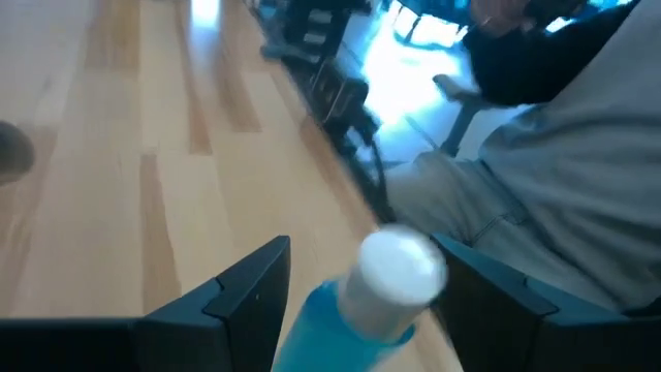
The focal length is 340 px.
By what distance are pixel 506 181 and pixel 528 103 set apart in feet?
0.510

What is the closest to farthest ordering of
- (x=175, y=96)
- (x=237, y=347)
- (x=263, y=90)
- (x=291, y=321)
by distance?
1. (x=237, y=347)
2. (x=291, y=321)
3. (x=175, y=96)
4. (x=263, y=90)

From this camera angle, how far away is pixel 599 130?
20.11 inches

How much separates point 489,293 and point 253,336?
0.051 meters

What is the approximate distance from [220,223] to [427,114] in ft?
8.393

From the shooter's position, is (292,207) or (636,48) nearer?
(292,207)

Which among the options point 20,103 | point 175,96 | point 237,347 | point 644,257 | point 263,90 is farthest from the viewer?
point 644,257

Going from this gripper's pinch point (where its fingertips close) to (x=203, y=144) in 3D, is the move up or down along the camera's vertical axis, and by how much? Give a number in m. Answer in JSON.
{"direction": "up", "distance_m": 0.051}

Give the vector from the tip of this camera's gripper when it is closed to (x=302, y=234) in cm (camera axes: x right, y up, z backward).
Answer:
(-2.9, -0.8, -9.3)

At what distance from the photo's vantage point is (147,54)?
0.301m

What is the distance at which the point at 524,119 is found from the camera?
645 millimetres

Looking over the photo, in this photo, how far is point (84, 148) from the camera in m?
0.198

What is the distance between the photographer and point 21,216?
15.6cm

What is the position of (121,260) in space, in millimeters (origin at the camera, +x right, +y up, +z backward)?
(-99, -34, -156)

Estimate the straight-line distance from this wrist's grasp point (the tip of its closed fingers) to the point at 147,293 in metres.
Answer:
0.105

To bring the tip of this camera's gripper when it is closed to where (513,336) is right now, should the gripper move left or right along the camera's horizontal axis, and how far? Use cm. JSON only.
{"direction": "right", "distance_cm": 2.5}

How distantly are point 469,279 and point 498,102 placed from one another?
0.675 meters

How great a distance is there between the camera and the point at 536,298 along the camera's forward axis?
6.5 centimetres

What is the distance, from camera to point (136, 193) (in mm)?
186

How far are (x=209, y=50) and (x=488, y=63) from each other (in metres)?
0.465

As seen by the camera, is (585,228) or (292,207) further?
(585,228)

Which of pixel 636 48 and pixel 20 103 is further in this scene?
pixel 636 48

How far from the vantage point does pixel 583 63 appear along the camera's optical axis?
547 mm

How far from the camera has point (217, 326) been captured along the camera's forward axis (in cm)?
5.4

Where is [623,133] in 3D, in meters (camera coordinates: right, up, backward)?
(0.426, 0.081, -0.485)

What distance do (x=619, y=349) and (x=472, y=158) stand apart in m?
0.729

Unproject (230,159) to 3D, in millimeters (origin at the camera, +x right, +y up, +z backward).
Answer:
(-71, 20, -232)
